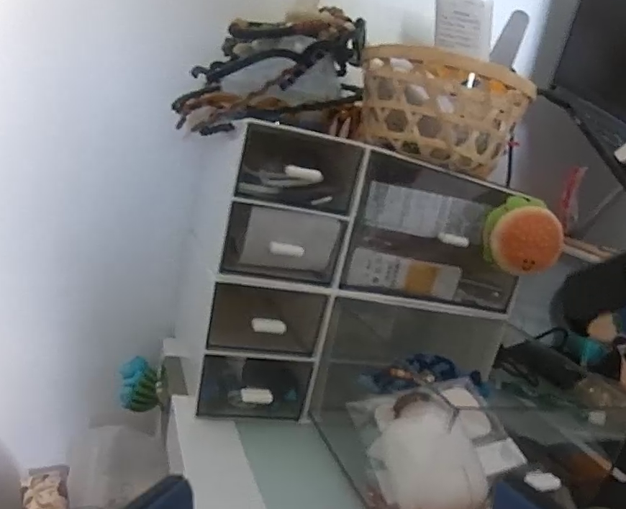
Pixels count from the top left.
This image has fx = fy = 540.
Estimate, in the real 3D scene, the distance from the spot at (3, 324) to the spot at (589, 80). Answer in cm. About 58.8cm.
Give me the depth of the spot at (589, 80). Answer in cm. About 45.4cm.
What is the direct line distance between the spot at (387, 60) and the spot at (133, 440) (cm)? About 34.9cm.
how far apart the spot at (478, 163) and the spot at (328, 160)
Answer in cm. About 9.4cm.
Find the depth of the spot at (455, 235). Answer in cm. About 34.5cm.
